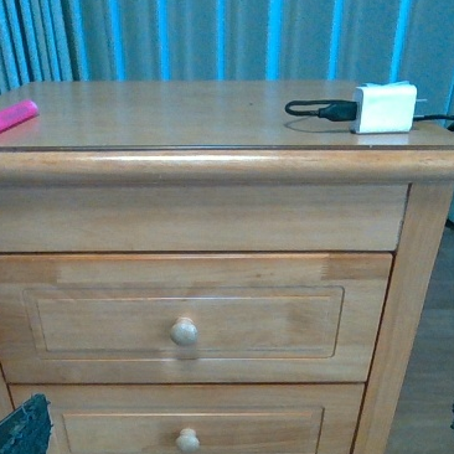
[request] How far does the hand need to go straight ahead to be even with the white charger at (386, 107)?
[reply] Roughly 36 centimetres.
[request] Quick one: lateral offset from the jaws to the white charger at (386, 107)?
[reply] Right by 15 centimetres.
